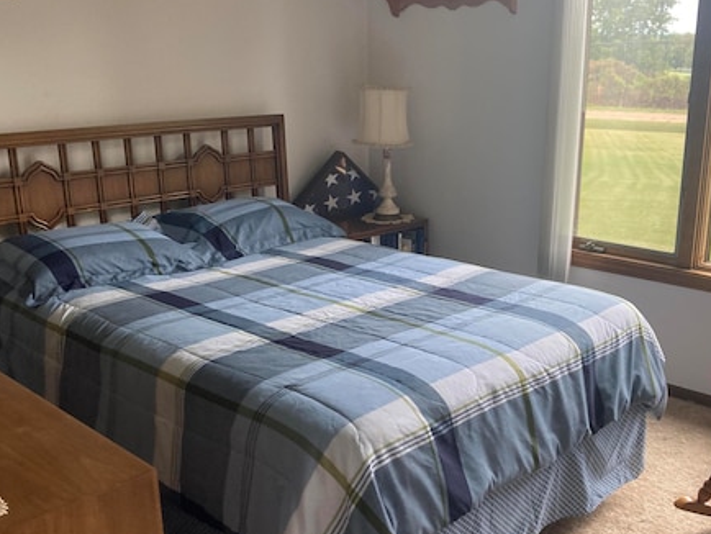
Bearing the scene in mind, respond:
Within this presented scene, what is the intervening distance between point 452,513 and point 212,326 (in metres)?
0.92

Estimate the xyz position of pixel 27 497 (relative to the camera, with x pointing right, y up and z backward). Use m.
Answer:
(-0.47, -0.33, -1.20)

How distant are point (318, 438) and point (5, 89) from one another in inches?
81.7

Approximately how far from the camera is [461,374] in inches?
81.1

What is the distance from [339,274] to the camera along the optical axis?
117 inches

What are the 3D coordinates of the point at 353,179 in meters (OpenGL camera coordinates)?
(-0.01, 0.44, -4.13)

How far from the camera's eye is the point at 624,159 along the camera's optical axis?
3469mm

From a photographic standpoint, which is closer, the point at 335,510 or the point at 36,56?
the point at 335,510

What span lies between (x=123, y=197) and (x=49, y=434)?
2133 mm

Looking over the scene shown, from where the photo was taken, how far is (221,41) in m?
3.70

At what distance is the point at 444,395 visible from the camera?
1979mm

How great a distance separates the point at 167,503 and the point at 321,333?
0.62 metres

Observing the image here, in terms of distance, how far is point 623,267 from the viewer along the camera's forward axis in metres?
3.47

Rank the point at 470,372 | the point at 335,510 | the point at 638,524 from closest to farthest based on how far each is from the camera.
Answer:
the point at 335,510, the point at 470,372, the point at 638,524

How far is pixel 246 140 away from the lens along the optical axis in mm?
3836

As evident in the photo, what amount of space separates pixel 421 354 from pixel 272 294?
74 cm

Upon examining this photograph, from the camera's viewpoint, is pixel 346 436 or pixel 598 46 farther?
pixel 598 46

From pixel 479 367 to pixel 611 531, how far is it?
0.80m

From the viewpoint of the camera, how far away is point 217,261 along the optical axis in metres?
3.19

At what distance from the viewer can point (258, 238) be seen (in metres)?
3.35

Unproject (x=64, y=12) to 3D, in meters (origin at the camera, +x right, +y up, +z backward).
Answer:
(-1.10, 0.97, -3.22)

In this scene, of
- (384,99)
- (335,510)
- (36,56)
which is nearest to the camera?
(335,510)

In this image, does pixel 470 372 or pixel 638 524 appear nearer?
pixel 470 372
